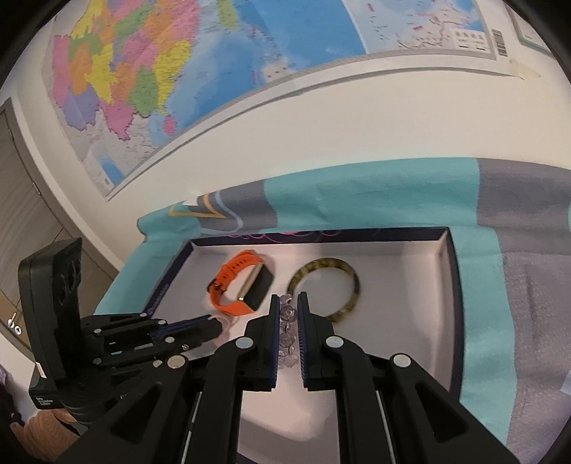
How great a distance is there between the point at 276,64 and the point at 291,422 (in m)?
0.304

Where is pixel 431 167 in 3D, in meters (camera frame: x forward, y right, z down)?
(0.173, 0.144, -0.079)

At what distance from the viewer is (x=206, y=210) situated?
13.48 inches

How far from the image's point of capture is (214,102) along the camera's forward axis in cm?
21.2

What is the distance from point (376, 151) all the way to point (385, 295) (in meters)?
0.146

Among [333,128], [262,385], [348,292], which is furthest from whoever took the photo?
[333,128]

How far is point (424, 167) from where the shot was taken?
0.581 feet

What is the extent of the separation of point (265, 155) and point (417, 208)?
188 mm

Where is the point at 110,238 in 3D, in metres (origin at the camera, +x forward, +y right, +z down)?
(0.849, -0.900, -0.043)

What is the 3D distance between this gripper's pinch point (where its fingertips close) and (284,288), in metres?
0.066

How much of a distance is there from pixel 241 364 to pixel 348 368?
0.118 feet

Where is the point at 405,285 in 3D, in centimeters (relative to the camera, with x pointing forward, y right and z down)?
(14.9, 9.2, 3.0)

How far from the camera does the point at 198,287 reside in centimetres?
24.7

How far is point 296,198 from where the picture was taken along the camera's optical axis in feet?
0.848

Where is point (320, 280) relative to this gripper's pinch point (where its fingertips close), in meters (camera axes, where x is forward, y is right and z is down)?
(0.057, 0.028, -0.007)

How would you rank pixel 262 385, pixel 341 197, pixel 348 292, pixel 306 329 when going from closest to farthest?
pixel 262 385, pixel 306 329, pixel 348 292, pixel 341 197

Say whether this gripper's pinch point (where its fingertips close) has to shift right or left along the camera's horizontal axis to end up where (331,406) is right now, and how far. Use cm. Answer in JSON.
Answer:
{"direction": "right", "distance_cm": 2.8}

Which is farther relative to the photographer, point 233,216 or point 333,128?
point 233,216

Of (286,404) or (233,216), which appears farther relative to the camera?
(233,216)

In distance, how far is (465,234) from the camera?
146 millimetres

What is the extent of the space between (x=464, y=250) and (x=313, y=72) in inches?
8.27

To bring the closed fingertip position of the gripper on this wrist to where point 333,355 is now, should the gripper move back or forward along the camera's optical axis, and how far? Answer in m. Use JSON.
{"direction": "back", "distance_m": 0.060}

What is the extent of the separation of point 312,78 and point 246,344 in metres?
0.222

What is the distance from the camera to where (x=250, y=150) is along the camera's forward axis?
25.5cm

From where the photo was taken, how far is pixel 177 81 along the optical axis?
0.195 metres

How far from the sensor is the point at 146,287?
0.312 meters
